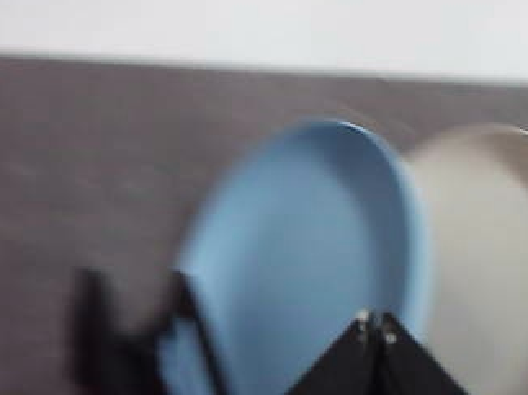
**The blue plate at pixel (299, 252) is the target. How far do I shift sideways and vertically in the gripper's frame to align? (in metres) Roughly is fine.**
0.04 m left, 0.11 m down.

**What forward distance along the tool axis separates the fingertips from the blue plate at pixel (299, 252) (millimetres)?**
275 mm.

